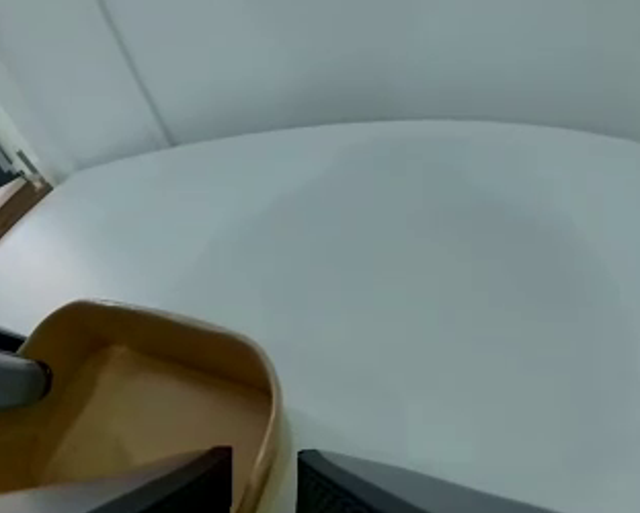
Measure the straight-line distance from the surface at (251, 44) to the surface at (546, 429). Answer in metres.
0.492 metres
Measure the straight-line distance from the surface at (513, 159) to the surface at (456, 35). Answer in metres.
0.193 metres
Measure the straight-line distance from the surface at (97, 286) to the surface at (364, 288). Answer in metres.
0.242 metres
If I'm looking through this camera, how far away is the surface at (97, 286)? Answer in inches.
9.7 inches
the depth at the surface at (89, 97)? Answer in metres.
0.457 metres
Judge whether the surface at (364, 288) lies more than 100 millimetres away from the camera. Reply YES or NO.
YES
